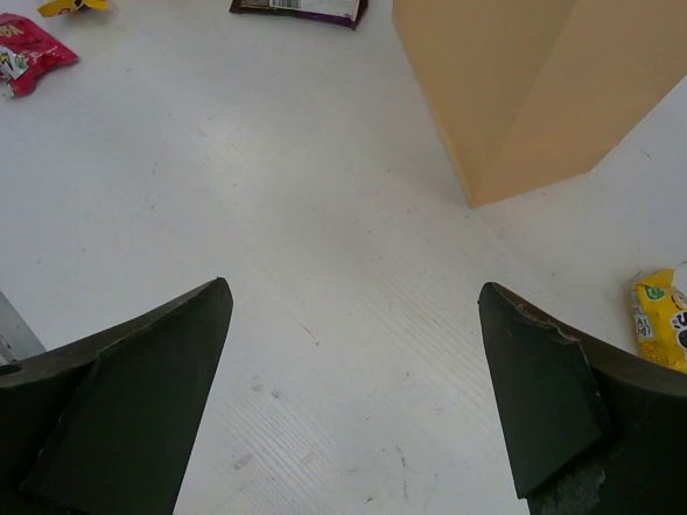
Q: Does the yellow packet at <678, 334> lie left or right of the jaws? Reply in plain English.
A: Right, no doubt.
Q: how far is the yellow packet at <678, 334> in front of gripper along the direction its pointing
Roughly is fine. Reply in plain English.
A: Roughly 66 millimetres ahead of the tips.
